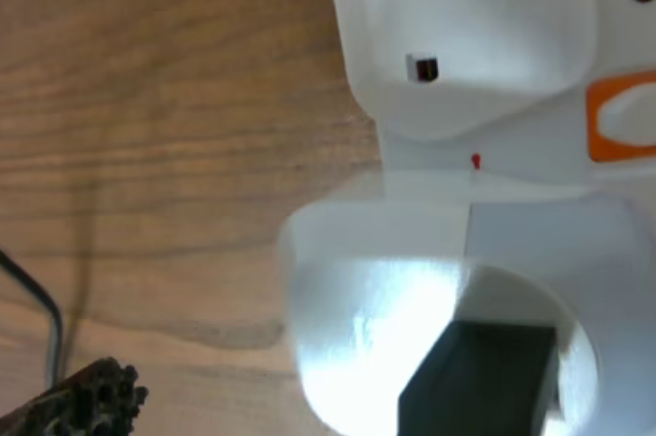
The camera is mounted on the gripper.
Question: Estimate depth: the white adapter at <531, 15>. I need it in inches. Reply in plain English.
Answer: 3.6 inches or so.

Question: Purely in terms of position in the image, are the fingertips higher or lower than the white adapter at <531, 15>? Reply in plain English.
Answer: The fingertips are lower in the image.

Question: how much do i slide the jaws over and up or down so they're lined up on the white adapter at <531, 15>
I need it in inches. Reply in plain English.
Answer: 1.1 inches right and 2.4 inches up in the gripper's own frame.

